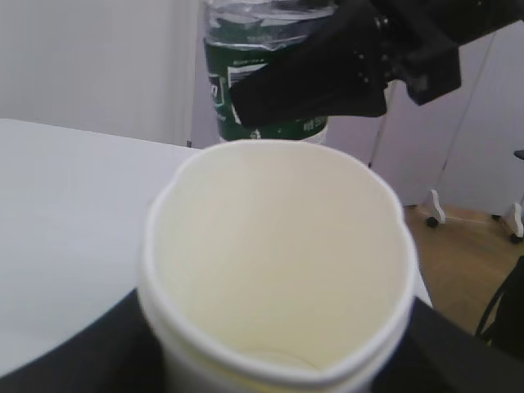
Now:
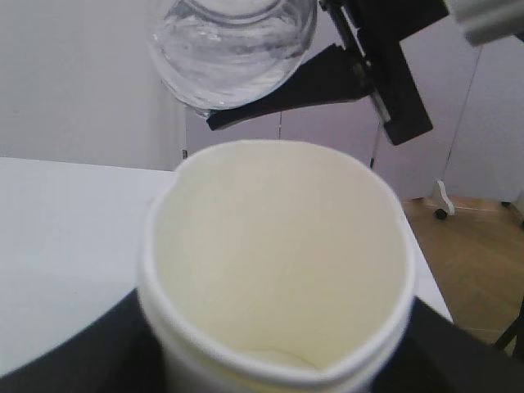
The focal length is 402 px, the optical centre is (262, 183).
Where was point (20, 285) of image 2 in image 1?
[51, 223]
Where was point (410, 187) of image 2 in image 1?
[406, 193]
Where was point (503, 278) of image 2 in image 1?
[487, 287]
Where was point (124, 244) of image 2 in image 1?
[140, 200]
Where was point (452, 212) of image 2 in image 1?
[443, 221]
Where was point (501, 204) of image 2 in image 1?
[491, 217]
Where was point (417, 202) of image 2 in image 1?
[411, 209]
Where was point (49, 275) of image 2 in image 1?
[76, 218]
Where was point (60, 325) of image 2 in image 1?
[87, 256]
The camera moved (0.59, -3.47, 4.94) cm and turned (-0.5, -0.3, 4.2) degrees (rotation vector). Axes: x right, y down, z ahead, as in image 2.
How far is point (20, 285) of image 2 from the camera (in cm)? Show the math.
Match in image 1: (51, 223)
Lens distortion: small
Corrected for the turn = (51, 223) rotated by (0.5, 0.3, -4.2) degrees = (57, 235)
Disparity in y = 235 - 285 = -50 px
Pixels from centre = 235 - 183 = 52 px
Depth = (focal length × move down - pixels from centre × move ahead) / disparity = (402 × (-3.47) - 52 × 4.94) / (-50) = (-1394.94 - 256.88) / (-50) = -1651.82 / (-50) = 33.0 cm
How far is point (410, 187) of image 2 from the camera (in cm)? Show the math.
Match in image 1: (406, 193)
Lens distortion: small
Corrected for the turn = (406, 193) rotated by (0.5, 0.3, -4.2) degrees = (409, 179)
Disparity in y = 179 - 187 = -8 px, too small to triangulate
Depth by eye ≈ 183.7 cm
